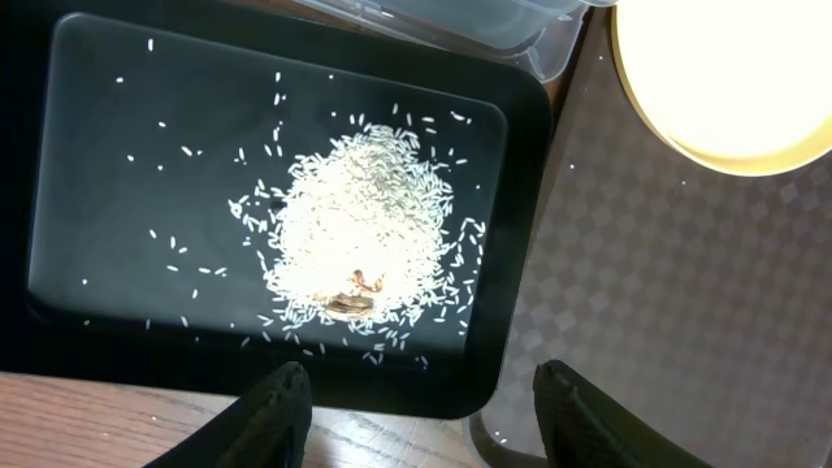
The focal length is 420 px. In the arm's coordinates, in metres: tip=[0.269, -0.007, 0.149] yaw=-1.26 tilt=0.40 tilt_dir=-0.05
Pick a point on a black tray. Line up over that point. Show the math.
Black tray: at (198, 85)
Going straight down, the gripper lands at: (379, 269)
Error right in the image ≈ -0.097 m
Error up in the image ≈ 0.100 m
Image right, in the arm's axes = (cos(yaw), sin(yaw)) = (cos(-1.26), sin(-1.26)) = (0.306, -0.952)
Image up, in the arm's axes = (-sin(yaw), cos(yaw)) = (0.952, 0.306)
Move = error right * image right + error up * image up = -0.097 * (0.306, -0.952) + 0.100 * (0.952, 0.306) = (0.066, 0.123) m
New position = tip + move = (0.269, -0.007) + (0.066, 0.123) = (0.335, 0.116) m
Length of the move = sqrt(0.066^2 + 0.123^2) = 0.140 m
Lined up already (within 0.02 m)? 0.140 >= 0.02, so no
